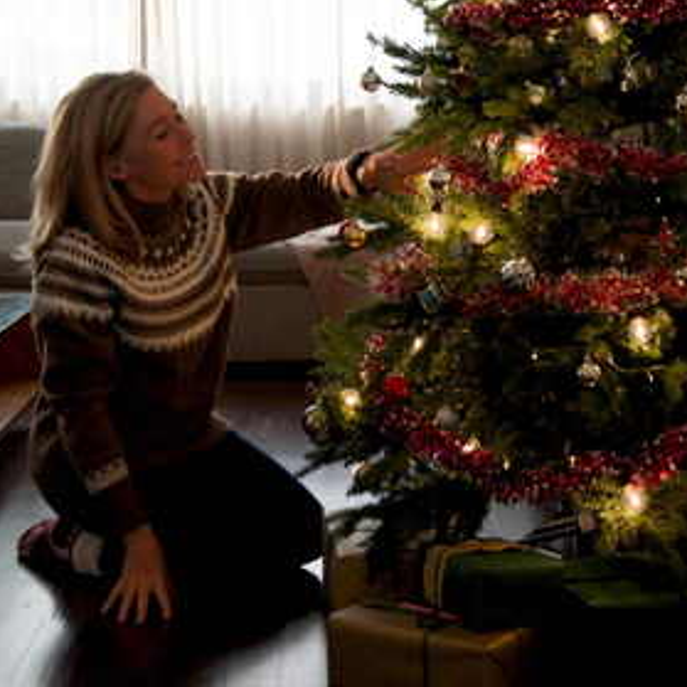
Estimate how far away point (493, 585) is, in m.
2.617
